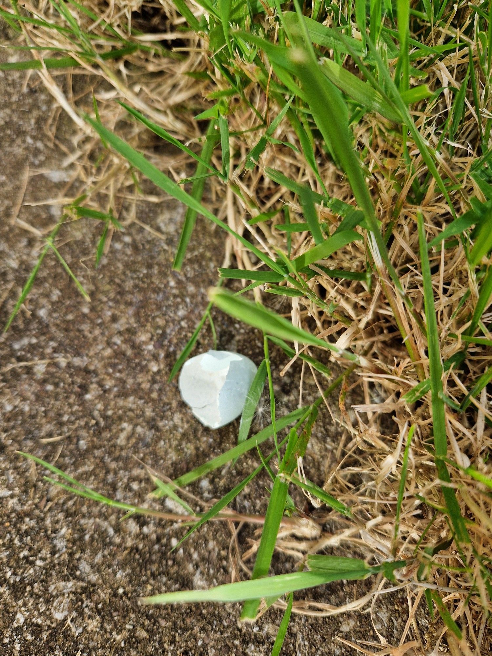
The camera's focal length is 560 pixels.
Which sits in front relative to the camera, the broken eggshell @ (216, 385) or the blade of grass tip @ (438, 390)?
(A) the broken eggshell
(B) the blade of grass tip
(B) the blade of grass tip

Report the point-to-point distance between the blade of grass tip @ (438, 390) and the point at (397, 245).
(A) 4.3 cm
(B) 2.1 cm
(A) 4.3 cm

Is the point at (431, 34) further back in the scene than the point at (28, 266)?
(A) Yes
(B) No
(B) No

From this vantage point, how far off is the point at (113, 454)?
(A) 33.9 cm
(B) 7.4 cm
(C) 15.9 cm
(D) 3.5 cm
(C) 15.9 cm

